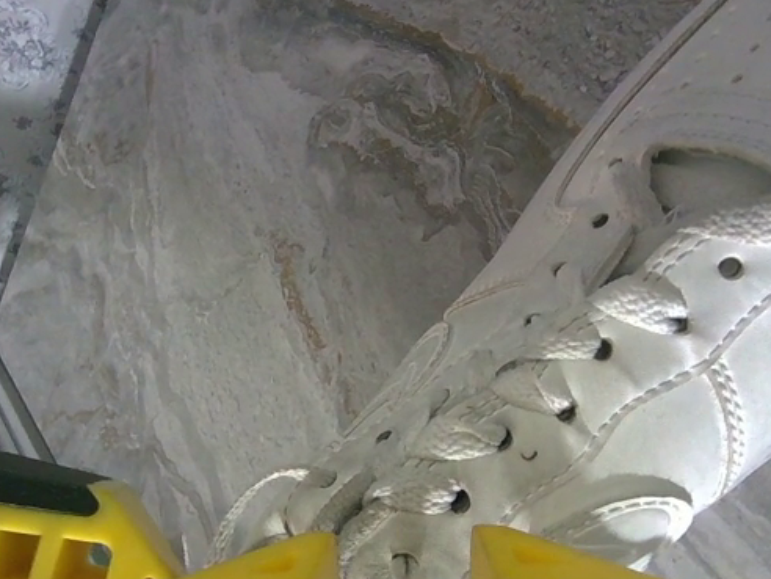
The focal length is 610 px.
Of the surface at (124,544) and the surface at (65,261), the surface at (124,544) is higher.
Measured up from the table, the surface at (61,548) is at 13.2 cm.
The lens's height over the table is 18.9 cm.
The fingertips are 11.1 cm off the table.
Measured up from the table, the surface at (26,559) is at 13.6 cm.
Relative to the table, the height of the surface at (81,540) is 12.7 cm.
